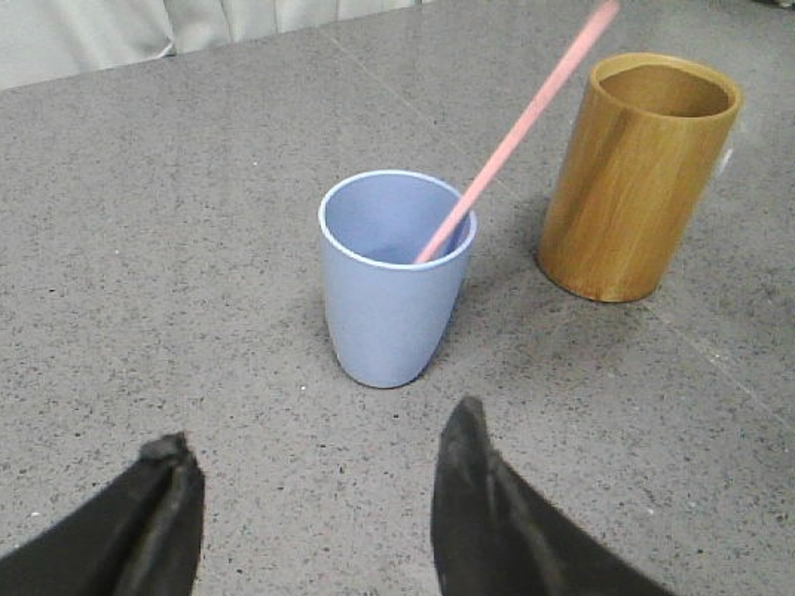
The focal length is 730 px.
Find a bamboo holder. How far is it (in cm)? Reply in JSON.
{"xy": [629, 223], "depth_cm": 43.0}
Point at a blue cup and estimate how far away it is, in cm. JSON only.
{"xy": [387, 303], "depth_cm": 35.5}
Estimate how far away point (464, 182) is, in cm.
56.9
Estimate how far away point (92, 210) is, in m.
0.53
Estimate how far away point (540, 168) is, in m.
0.58
